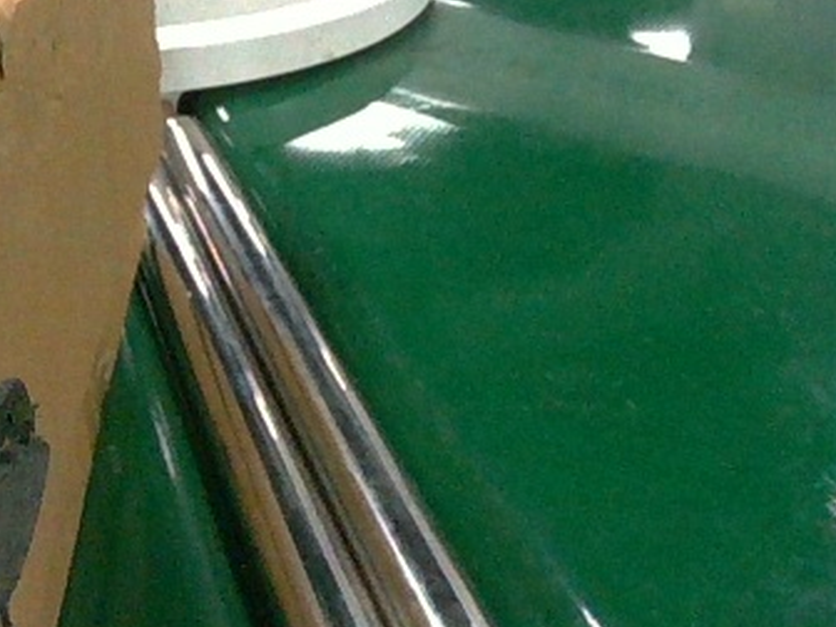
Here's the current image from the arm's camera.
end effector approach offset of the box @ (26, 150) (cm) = 15.1
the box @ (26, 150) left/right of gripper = left
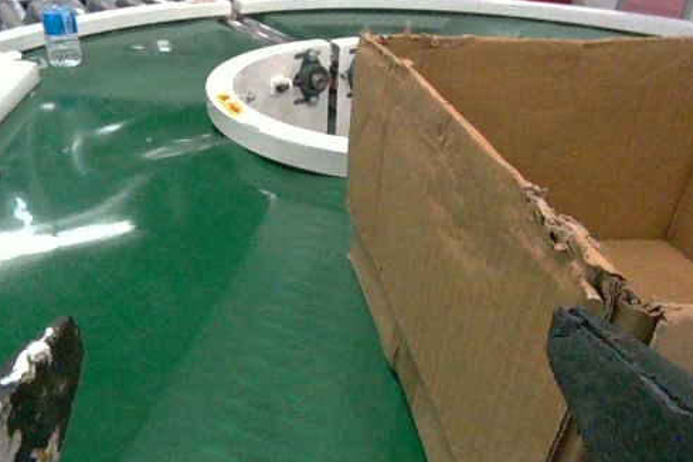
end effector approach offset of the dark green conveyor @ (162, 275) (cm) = 32.6
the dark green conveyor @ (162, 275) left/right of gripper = left
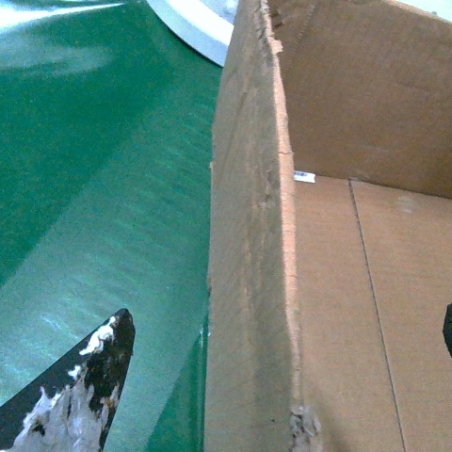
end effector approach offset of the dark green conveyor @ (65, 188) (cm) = 24.4
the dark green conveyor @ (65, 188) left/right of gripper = left
